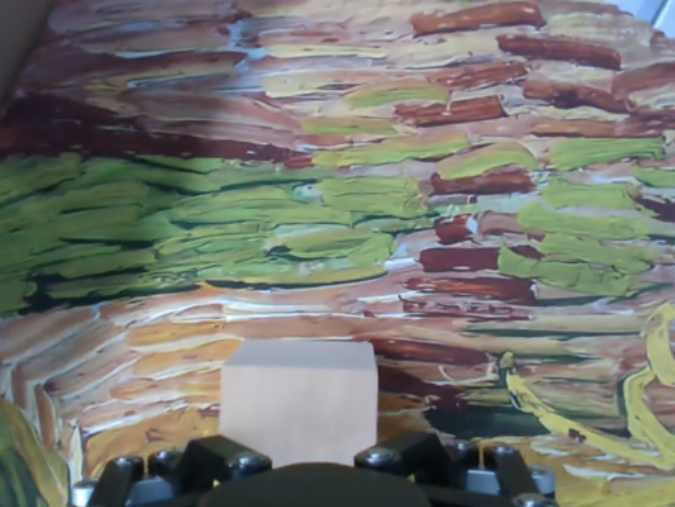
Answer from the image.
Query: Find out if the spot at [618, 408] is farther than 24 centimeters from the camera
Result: yes
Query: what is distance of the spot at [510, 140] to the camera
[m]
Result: around 0.304 meters
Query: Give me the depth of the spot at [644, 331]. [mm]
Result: around 309 millimeters
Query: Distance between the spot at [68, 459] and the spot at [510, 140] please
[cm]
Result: around 24.6 centimeters
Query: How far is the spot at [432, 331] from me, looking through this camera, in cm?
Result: around 30.7 centimeters
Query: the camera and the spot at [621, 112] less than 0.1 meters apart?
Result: no
